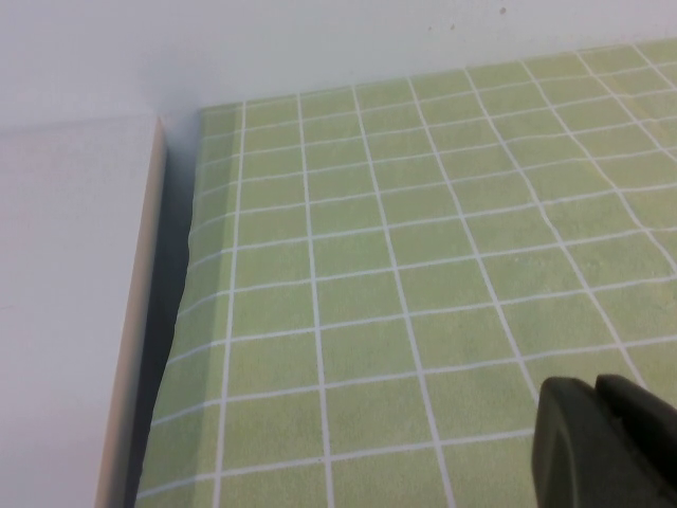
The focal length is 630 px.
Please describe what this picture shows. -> The picture shows a green surface crossed by white grid lines, with a pale raised panel on the left, a pale strip behind, and dark gripper tips at the lower right.
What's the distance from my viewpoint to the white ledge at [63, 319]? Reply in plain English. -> 384mm, roughly.
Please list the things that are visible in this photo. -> Green gridded surface, pale raised panel, pale background strip, dark gripper tips
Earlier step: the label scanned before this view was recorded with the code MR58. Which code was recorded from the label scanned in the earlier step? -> The code MR58
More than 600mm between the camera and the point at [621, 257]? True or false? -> False
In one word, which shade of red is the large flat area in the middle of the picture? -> Green
